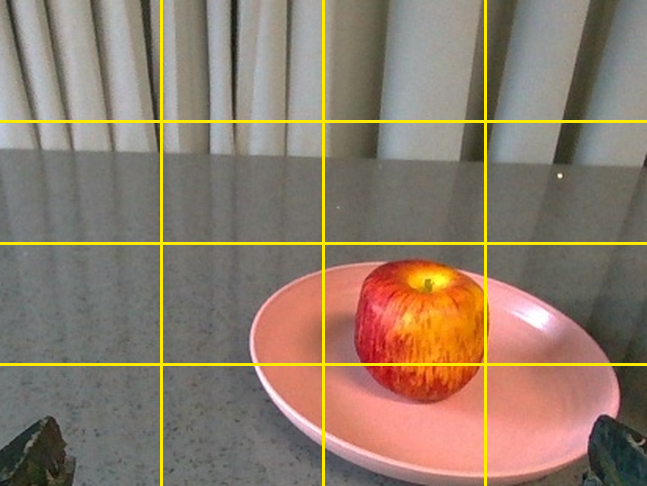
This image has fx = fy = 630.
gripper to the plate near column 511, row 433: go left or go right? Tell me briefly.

It's right for the plate near column 511, row 433.

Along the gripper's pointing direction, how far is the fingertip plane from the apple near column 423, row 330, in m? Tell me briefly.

About 0.177 m along the axis.

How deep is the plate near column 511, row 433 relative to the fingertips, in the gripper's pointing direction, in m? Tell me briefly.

Roughly 0.162 m ahead of the tips.

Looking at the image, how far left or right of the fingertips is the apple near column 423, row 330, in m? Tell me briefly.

Estimate: 0.071 m to the right.

